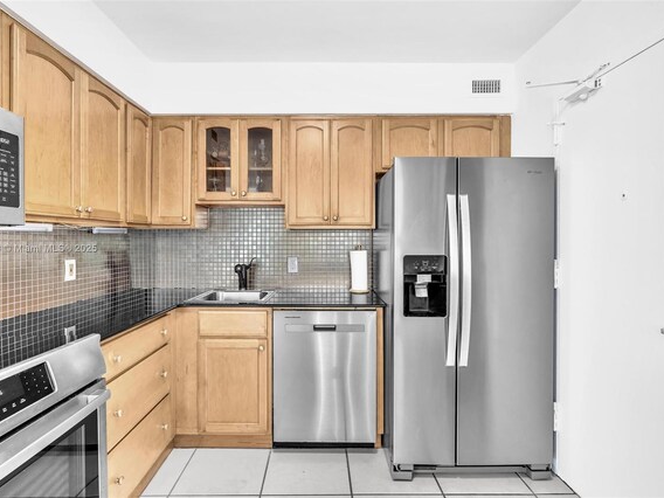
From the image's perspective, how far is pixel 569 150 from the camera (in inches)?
89.3

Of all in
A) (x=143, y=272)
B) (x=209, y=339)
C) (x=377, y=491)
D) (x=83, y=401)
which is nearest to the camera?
(x=83, y=401)

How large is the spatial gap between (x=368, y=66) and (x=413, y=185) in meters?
1.14

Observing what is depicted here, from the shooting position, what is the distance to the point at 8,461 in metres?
1.13

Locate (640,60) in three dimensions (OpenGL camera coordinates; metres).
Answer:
(1.28, 0.79, -1.77)

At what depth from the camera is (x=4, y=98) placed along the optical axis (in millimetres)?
1511

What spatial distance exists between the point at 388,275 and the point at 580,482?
1449 mm

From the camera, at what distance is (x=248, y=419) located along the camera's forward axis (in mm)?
2657

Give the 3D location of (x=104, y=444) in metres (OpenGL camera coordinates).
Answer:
(-0.91, -0.79, -1.65)

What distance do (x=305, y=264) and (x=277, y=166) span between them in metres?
0.80

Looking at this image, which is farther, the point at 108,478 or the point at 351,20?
the point at 351,20

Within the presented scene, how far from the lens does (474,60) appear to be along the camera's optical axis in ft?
9.49

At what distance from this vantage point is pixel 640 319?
1.78 meters

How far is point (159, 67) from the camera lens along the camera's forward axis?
2911 mm

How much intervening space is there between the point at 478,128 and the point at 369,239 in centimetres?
111

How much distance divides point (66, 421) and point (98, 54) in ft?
6.01

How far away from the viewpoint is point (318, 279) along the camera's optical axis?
10.7 feet

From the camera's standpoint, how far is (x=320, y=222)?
2956mm

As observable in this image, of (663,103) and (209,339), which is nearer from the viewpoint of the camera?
(663,103)

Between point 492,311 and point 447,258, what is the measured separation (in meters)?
0.38

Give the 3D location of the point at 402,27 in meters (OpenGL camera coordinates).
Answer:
(0.41, 1.30, -2.46)

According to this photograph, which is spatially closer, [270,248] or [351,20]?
[351,20]

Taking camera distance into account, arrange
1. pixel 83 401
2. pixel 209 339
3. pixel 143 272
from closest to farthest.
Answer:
pixel 83 401
pixel 209 339
pixel 143 272
